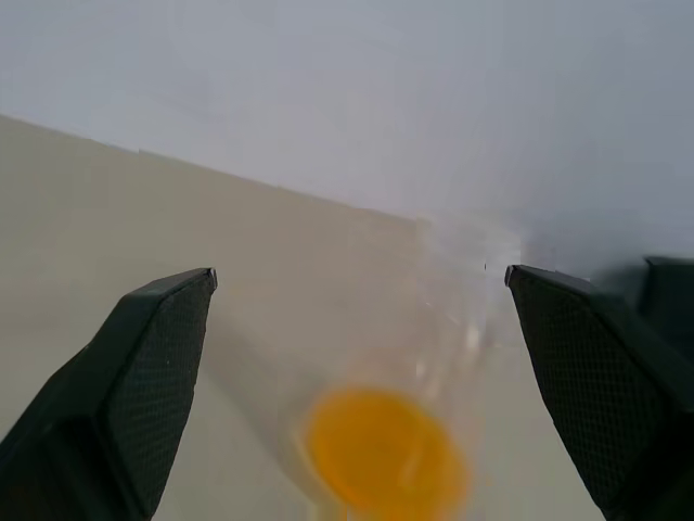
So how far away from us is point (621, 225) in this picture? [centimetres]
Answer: roughly 85.3cm
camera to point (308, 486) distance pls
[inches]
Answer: roughly 8.8in
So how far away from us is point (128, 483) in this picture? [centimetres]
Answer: roughly 6.1cm
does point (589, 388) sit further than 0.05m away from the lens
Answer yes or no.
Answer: yes
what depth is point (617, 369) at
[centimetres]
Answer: roughly 6.3cm
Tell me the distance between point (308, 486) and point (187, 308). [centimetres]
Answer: roughly 18.0cm
